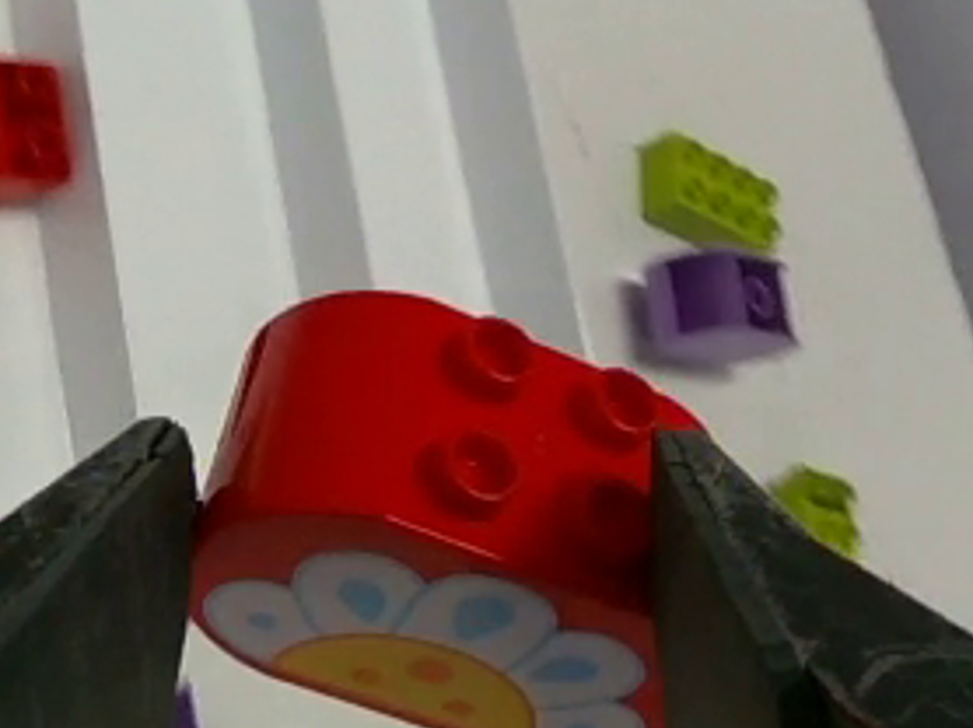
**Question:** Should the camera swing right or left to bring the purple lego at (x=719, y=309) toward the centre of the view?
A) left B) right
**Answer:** B

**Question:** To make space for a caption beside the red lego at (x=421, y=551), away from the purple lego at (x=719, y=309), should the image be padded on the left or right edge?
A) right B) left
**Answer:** B

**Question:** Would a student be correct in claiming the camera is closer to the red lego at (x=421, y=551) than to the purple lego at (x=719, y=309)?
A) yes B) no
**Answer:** A

